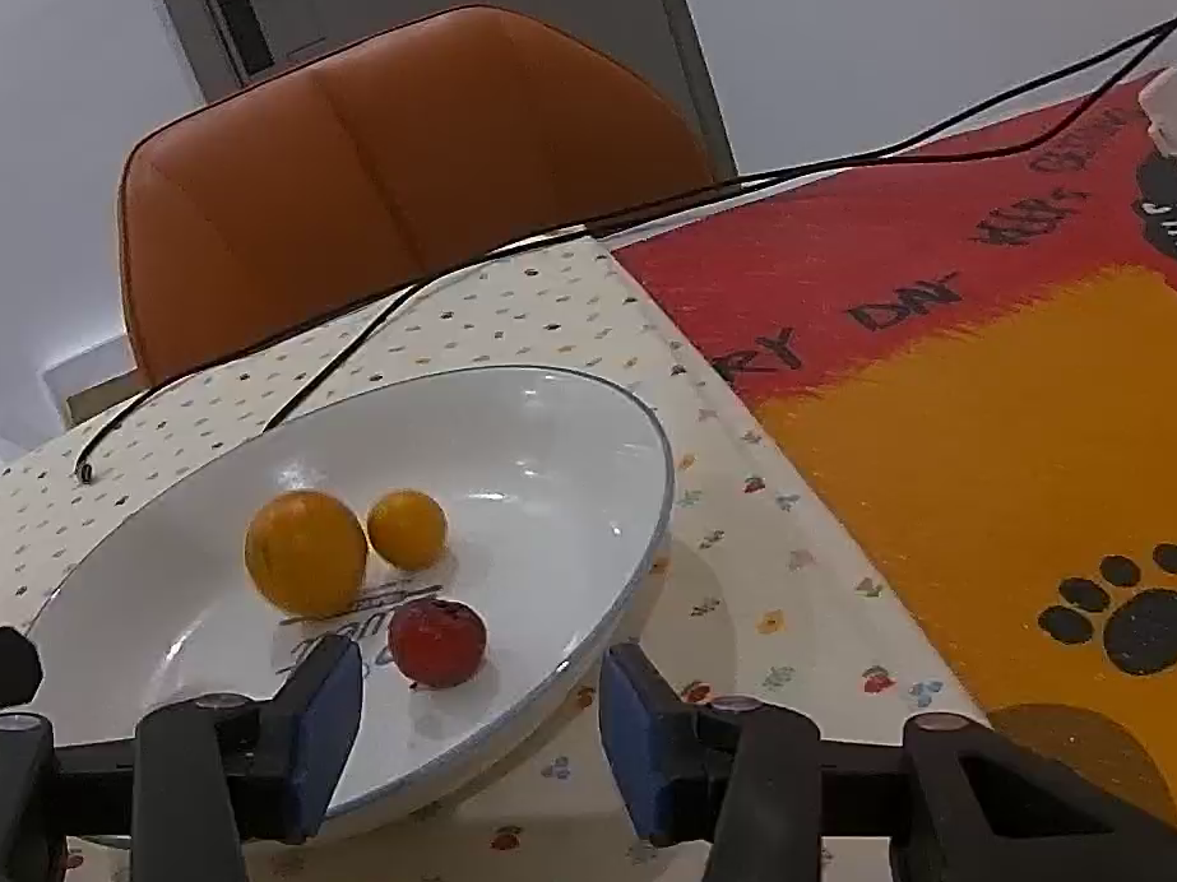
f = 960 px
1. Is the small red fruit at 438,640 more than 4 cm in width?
No
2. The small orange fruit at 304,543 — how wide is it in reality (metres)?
Roughly 0.037 m.
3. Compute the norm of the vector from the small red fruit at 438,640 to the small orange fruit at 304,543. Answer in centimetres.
Looks like 6.0 cm.
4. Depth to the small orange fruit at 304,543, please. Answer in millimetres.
The small orange fruit at 304,543 sits about 275 mm away.
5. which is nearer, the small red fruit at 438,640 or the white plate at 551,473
I'd say the small red fruit.
